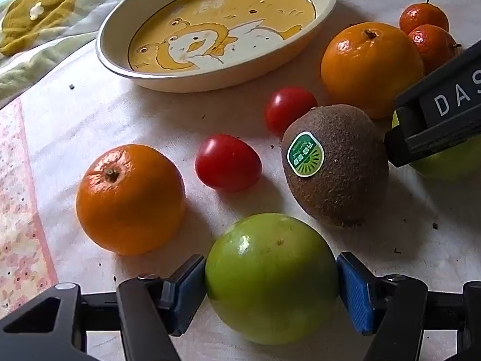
width check, the green apple vs 100 mm: is it wider -> Nope
Find the depth of the green apple. Answer in millimeters. Roughly is fine. -> That's 120 mm.
how far the cream plate seen at (x=218, y=20) from the floral quilt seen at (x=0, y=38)
Answer in millimeters. Roughly is fine. -> Around 846 mm.
